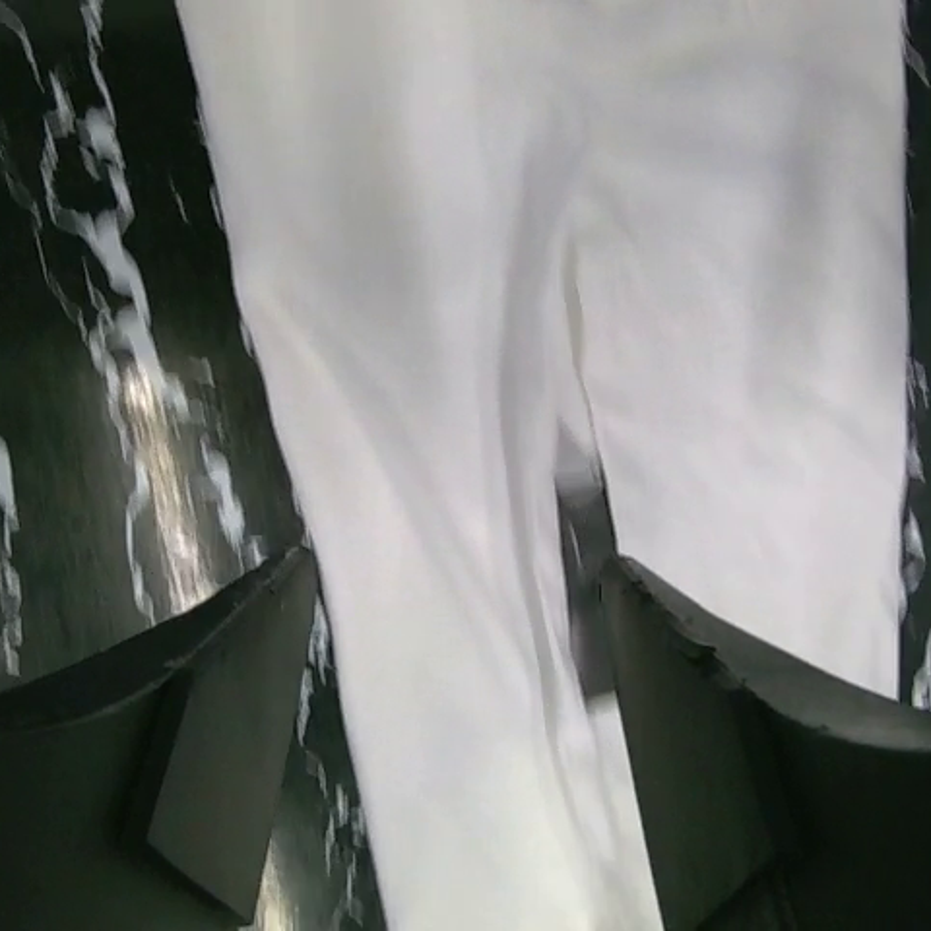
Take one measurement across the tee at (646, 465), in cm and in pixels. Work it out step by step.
Physical size ≈ 23.8 cm
Opposite edges: (288, 465), (904, 465)
Size in pixels = 904 − 288 = 616 px
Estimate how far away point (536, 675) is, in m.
0.299
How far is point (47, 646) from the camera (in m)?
0.261
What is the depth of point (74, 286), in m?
0.227
